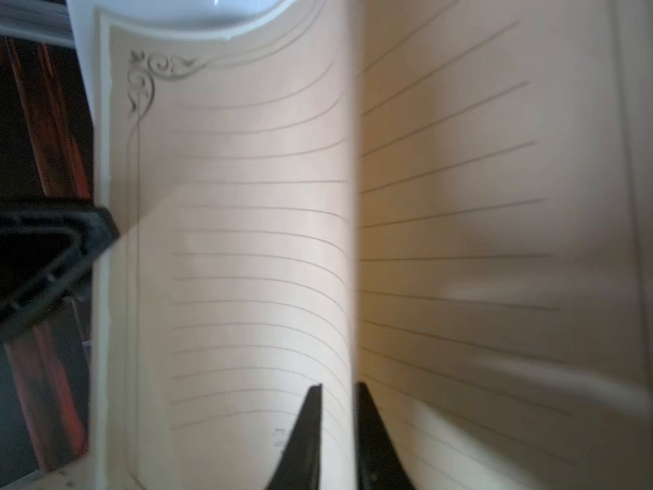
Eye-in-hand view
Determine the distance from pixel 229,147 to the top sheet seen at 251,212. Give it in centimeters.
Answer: 3.0 centimeters
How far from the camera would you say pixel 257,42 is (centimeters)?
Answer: 11.7 centimeters
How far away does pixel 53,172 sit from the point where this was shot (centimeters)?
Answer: 59.6 centimeters
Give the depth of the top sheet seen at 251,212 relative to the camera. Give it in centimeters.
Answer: 13.1 centimeters
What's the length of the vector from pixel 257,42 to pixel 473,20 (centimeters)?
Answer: 8.9 centimeters
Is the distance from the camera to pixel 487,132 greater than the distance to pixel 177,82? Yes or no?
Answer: no
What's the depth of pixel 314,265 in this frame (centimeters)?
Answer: 11.6 centimeters
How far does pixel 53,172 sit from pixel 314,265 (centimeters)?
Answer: 77.0 centimeters
